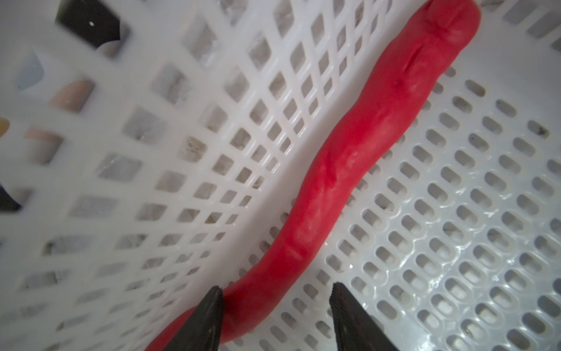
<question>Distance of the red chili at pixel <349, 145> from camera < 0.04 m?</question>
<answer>No</answer>
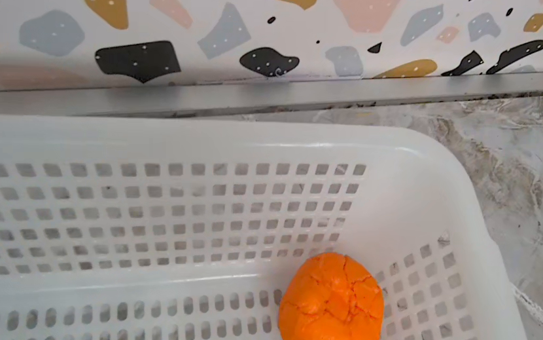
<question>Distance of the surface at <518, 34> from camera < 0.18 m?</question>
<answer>No</answer>
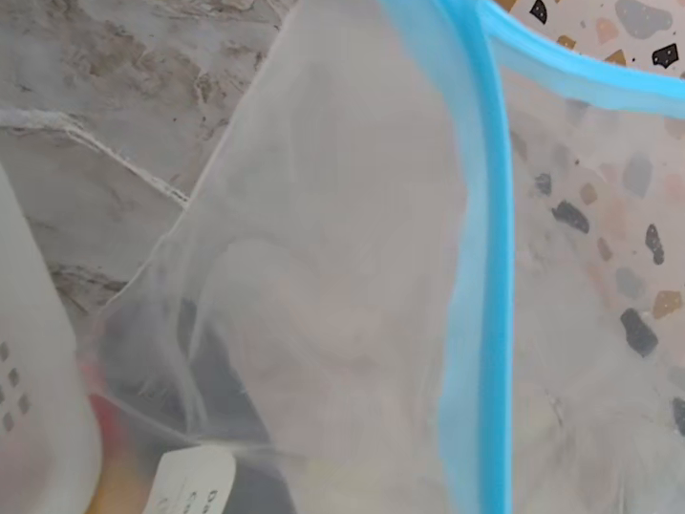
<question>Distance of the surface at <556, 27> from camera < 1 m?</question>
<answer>Yes</answer>
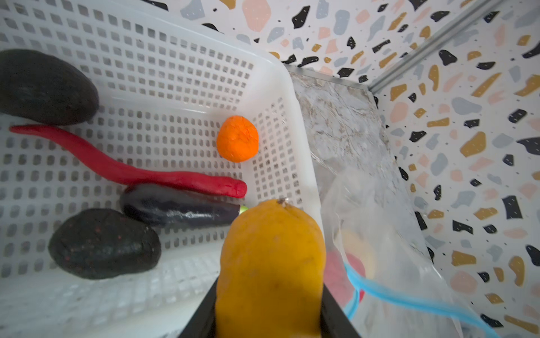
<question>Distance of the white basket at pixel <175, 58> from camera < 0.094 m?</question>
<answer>No</answer>
